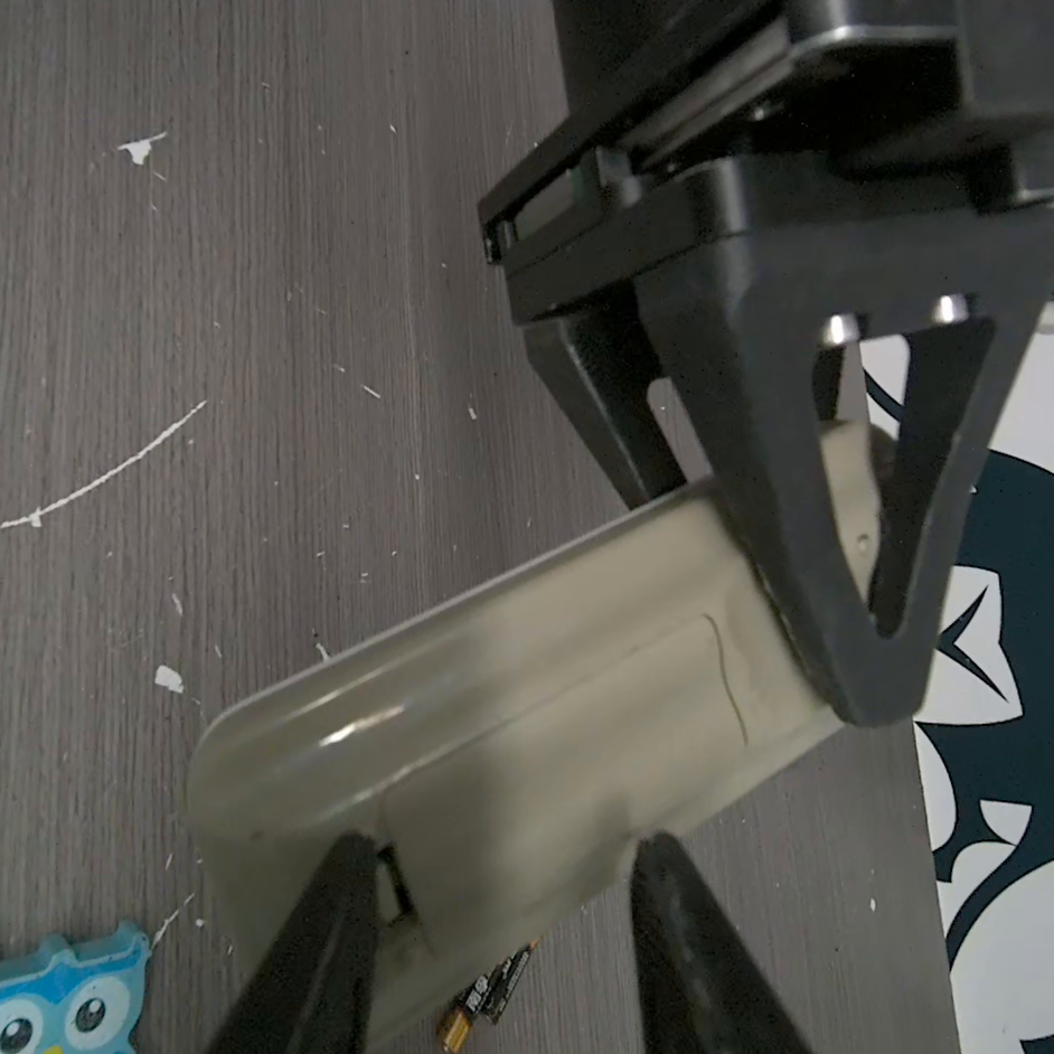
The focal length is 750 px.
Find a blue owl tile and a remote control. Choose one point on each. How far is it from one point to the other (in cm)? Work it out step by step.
Blue owl tile: pixel (50, 1022), depth ≈ 21.6 cm
Remote control: pixel (508, 737), depth ≈ 10.3 cm
Difference in the image plane ≈ 17.7 cm
Depth difference = 21.6 - 10.3 = 11.3 cm
Straight-line distance = √(difference in the image plane² + depth difference²) = √(17.7² + 11.3²) = 21.0 cm
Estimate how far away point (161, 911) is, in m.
0.255
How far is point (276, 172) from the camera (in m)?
0.334
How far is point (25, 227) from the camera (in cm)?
26.6
